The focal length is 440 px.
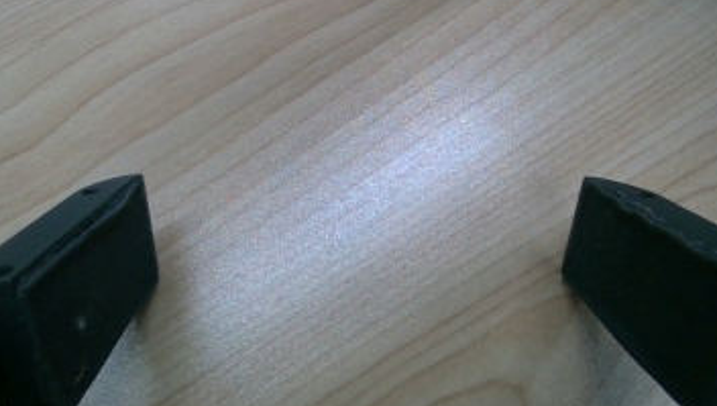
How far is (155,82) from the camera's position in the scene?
11.7 centimetres

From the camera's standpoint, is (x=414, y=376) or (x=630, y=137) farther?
(x=630, y=137)

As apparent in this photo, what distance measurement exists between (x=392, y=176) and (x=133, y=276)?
0.06 meters

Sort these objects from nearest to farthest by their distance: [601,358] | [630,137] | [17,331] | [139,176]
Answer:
[17,331] < [139,176] < [601,358] < [630,137]

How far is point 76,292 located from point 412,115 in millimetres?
89

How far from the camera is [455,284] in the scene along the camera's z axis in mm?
106

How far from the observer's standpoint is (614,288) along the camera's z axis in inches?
3.25

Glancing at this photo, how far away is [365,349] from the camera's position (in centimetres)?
9.9

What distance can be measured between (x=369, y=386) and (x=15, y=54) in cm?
13.0

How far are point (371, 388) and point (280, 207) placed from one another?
0.153 ft

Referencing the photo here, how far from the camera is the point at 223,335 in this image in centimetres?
9.7

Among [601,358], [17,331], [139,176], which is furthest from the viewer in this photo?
[601,358]

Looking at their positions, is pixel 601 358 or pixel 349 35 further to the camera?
pixel 349 35

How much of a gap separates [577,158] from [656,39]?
0.169ft

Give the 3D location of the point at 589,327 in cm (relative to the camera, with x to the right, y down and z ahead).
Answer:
(5.4, 2.9, 10.6)

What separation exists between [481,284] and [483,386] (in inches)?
0.89

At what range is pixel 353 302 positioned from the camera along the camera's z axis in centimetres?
10.2

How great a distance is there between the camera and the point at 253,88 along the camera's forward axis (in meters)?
0.12

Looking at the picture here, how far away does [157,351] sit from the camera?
9.4 centimetres

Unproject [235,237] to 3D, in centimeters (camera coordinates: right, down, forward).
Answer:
(-3.0, 0.8, 10.5)

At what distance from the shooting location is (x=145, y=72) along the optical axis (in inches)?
4.65

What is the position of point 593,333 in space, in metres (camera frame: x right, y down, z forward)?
(0.055, 0.030, 0.106)
